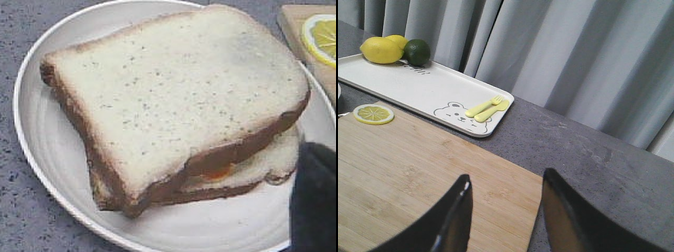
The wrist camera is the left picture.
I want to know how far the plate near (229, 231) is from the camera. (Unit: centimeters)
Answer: About 33.1 centimeters
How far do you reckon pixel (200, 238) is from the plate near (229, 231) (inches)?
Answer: About 0.7 inches
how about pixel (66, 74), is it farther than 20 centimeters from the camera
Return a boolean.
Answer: True
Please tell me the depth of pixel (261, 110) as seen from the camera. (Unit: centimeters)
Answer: About 32.8 centimeters
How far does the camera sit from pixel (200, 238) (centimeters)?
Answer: About 32.3 centimeters
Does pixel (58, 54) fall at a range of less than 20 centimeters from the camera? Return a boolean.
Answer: False
